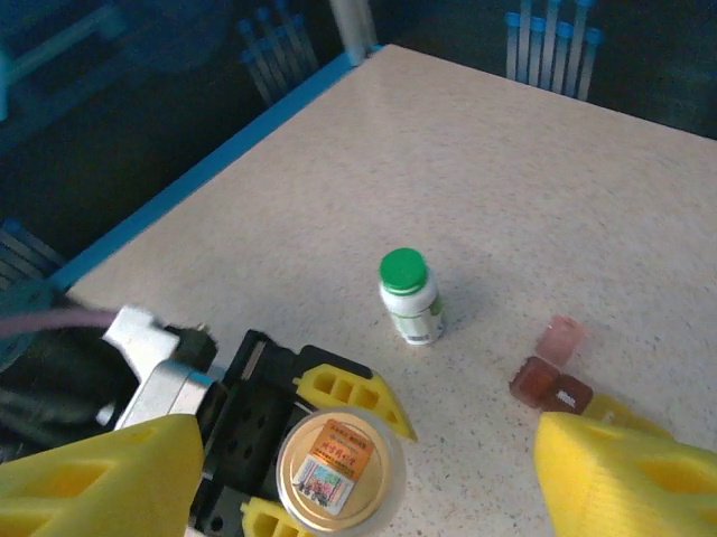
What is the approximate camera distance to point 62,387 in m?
0.215

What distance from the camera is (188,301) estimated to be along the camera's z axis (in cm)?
55.3

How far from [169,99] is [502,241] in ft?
1.747

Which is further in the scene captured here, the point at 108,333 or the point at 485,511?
the point at 485,511

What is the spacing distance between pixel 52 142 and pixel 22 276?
21.3cm

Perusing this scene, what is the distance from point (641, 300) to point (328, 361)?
1.081ft

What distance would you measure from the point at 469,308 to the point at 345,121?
1.270 ft

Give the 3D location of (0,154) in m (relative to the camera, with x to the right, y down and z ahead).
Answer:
(-0.462, -0.152, 0.558)

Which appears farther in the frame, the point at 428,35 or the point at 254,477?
the point at 428,35

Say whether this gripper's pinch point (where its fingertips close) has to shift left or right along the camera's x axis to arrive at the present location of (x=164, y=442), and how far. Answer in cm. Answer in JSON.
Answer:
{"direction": "left", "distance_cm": 3.6}

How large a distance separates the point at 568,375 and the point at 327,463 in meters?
0.286

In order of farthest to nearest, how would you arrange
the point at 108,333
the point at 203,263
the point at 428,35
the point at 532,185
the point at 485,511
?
1. the point at 428,35
2. the point at 203,263
3. the point at 532,185
4. the point at 485,511
5. the point at 108,333

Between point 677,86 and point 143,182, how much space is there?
2.405 ft

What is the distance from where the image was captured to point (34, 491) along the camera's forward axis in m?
0.064

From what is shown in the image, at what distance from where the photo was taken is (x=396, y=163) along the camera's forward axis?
59.8cm

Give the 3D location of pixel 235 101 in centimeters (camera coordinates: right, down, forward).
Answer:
(-20.9, -28.9, 73.4)

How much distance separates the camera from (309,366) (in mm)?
225

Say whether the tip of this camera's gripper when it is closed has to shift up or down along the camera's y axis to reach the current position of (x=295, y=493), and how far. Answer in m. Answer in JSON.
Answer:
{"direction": "down", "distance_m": 0.037}

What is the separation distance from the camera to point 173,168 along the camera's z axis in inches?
28.40

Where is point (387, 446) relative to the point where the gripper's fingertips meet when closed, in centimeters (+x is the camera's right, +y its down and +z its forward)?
(0.8, 2.5, 5.5)

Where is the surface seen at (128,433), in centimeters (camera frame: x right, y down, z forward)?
(-4.3, 3.0, 8.0)

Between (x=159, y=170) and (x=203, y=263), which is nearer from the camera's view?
(x=203, y=263)

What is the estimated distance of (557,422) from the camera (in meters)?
0.083

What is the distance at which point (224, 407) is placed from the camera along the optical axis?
22.2 centimetres

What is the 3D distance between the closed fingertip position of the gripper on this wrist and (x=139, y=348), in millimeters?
123

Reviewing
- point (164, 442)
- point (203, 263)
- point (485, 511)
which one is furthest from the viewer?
point (203, 263)

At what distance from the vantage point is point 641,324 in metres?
0.391
